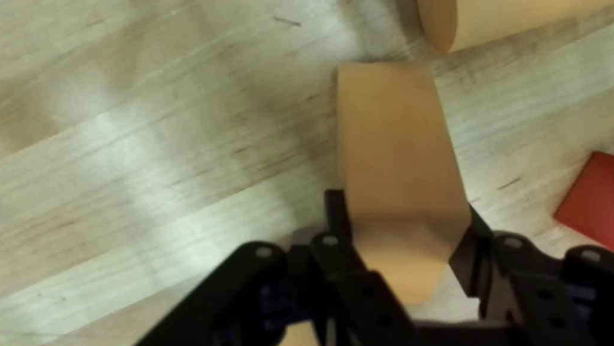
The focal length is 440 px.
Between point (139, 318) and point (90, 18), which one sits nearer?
point (90, 18)

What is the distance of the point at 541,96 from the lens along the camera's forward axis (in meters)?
0.189

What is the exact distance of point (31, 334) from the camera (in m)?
0.195

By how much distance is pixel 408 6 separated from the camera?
176mm

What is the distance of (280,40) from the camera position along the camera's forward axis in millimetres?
175

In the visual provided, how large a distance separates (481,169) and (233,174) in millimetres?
110

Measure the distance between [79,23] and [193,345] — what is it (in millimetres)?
139

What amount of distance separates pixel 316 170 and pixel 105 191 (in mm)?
88

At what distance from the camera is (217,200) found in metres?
0.188

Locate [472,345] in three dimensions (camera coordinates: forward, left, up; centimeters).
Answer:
(8.8, -3.4, -3.5)

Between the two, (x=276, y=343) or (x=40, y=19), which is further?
(x=40, y=19)

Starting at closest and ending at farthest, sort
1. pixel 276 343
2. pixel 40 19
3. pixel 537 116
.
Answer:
pixel 276 343 < pixel 40 19 < pixel 537 116

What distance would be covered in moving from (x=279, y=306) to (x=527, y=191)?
5.49 inches

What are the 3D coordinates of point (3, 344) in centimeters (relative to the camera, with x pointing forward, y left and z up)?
(19.5, 13.3, -7.5)

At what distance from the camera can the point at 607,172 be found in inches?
7.31

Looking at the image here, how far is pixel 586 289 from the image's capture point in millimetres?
111

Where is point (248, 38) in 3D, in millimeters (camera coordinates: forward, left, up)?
(174, 23, 54)

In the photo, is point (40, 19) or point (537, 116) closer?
point (40, 19)

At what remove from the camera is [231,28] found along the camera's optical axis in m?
0.173

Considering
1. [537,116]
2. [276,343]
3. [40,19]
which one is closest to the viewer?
[276,343]

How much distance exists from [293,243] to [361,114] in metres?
0.071

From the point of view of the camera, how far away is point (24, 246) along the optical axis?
18.6 cm

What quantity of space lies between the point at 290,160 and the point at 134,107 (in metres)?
0.066
